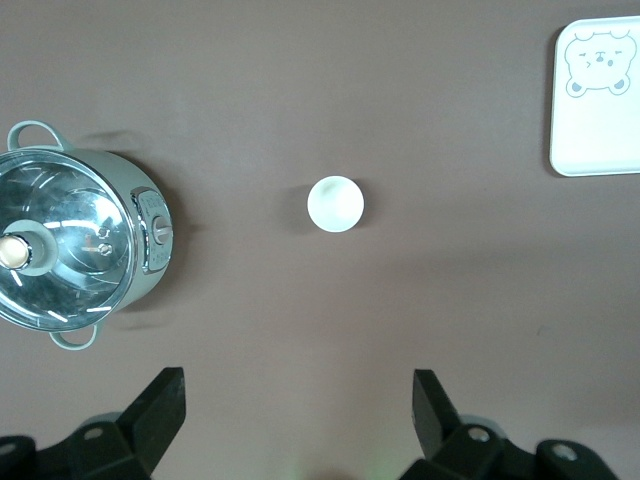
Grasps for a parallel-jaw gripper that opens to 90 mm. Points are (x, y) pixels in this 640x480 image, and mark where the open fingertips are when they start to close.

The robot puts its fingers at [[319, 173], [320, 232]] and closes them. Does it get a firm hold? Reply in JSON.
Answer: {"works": true}

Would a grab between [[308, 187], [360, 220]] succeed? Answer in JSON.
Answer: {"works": true}

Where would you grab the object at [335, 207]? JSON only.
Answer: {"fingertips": [[304, 206], [366, 198]]}

